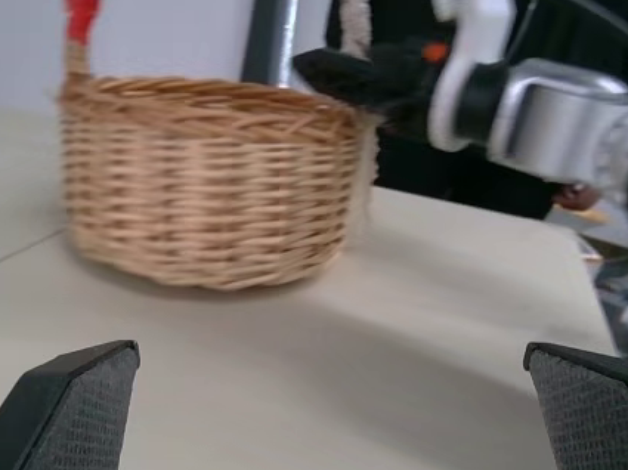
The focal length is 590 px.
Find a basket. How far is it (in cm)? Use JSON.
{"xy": [204, 184], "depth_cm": 31.6}
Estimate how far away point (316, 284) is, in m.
0.39
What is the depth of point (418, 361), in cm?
32.2
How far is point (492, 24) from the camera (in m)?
0.31
